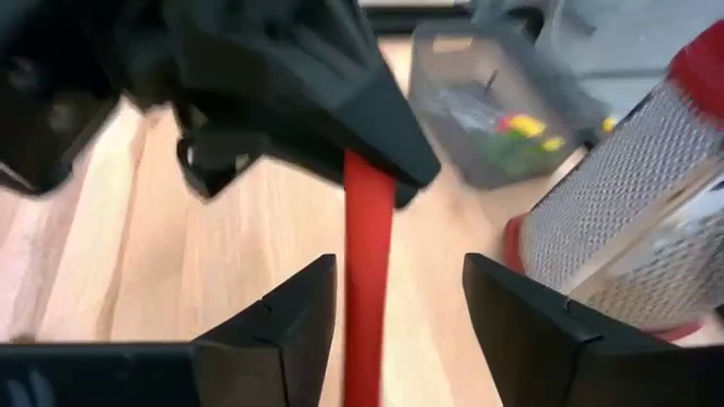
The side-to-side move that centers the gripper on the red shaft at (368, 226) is 1 centimeter left.
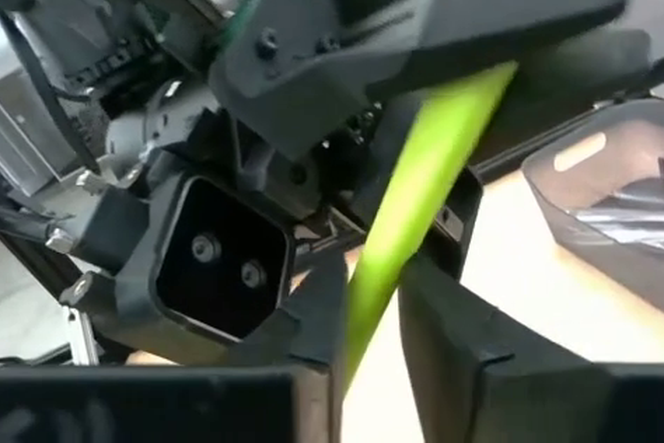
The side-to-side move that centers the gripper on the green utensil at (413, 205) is 1 centimeter right.
